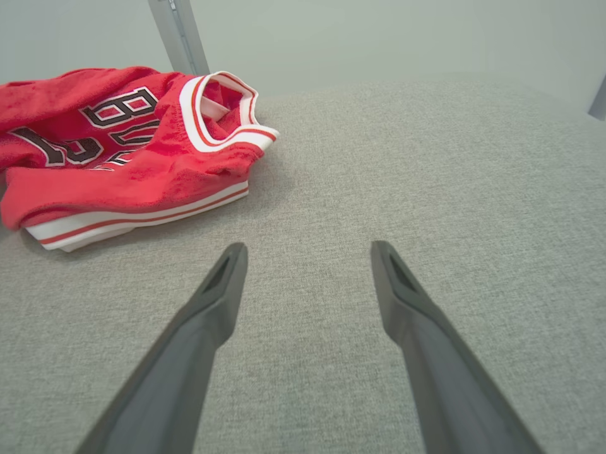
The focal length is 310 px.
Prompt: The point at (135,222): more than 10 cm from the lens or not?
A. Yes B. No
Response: A

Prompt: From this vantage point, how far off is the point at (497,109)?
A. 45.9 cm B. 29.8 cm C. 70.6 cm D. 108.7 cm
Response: B

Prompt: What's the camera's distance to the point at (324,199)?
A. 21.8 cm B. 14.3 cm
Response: A

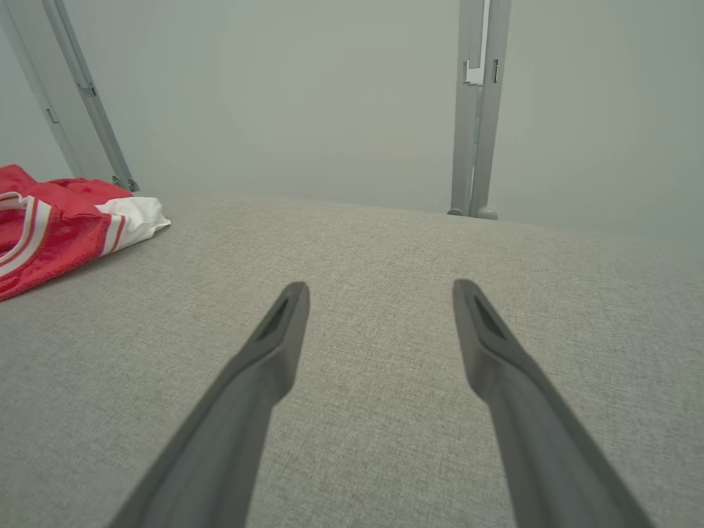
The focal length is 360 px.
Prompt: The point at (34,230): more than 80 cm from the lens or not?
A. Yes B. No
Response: B

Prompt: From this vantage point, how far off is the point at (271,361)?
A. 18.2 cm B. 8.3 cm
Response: B

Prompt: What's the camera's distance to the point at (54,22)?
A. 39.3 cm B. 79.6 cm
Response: B

